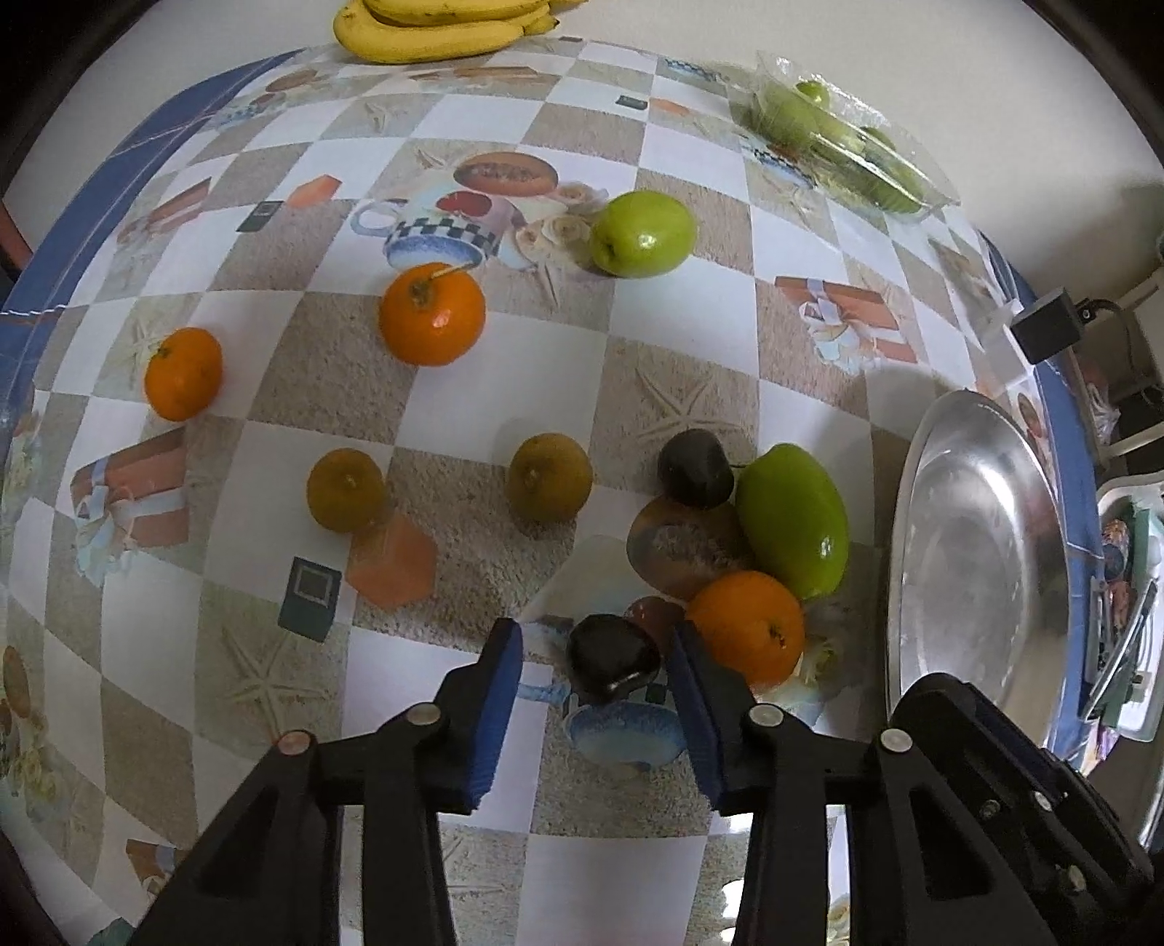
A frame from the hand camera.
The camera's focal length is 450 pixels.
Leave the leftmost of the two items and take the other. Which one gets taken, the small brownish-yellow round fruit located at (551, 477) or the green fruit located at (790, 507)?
the green fruit
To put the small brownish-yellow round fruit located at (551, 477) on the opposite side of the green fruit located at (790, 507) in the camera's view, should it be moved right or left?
right
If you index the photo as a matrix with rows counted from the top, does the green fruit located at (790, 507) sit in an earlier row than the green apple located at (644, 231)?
no
